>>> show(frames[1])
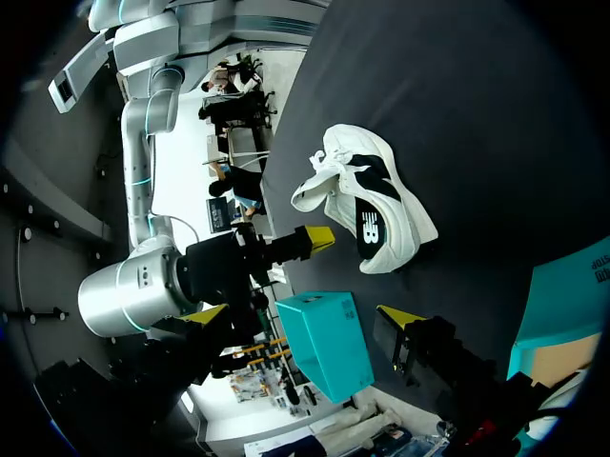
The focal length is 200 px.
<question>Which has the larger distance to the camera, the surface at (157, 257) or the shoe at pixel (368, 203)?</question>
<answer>The shoe at pixel (368, 203).</answer>
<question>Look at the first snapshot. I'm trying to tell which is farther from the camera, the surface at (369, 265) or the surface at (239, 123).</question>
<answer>The surface at (239, 123).</answer>
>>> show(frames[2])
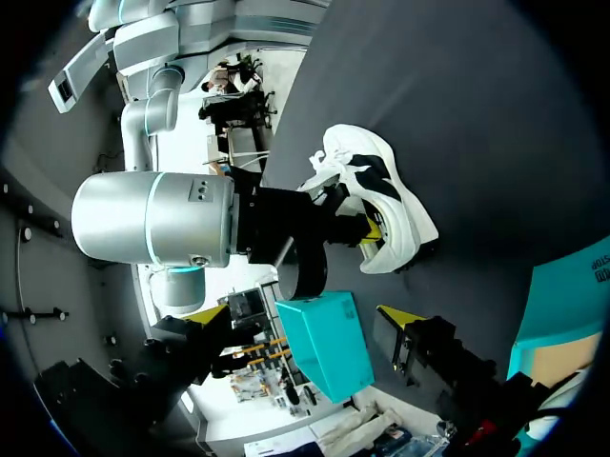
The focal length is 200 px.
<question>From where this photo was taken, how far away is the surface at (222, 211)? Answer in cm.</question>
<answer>Approx. 15.9 centimetres.</answer>
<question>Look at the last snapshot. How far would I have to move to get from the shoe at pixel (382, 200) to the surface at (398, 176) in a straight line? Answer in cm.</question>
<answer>Approx. 8.4 centimetres.</answer>
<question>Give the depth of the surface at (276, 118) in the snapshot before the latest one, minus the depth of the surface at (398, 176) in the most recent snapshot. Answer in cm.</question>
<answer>251.6 centimetres.</answer>
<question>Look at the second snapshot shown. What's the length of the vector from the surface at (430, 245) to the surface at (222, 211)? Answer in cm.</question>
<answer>Approx. 28.2 centimetres.</answer>
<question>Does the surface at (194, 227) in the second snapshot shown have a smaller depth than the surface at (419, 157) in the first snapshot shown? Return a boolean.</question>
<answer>True</answer>
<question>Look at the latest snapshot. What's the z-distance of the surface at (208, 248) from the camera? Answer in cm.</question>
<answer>Approx. 16.0 centimetres.</answer>
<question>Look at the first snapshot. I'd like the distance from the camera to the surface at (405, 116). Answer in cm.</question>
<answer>Approx. 24.1 centimetres.</answer>
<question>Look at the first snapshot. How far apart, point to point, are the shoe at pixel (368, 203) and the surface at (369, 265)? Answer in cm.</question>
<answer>Approx. 8.6 centimetres.</answer>
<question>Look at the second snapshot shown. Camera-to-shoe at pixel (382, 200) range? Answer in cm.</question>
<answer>Approx. 24.6 centimetres.</answer>
